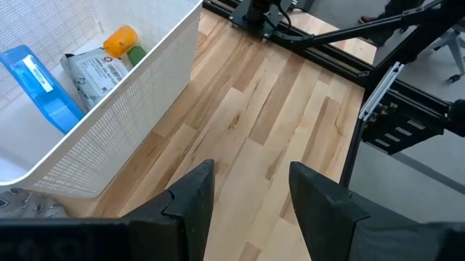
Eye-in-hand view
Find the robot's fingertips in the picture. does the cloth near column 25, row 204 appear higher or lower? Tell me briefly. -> The cloth near column 25, row 204 is lower in the picture.
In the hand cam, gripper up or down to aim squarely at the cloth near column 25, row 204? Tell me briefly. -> Nudge it down.
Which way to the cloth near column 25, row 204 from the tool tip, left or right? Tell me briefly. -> For the cloth near column 25, row 204, it's left.
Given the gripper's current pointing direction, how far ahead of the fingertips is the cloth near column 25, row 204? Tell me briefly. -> Roughly 20.9 cm ahead of the tips.
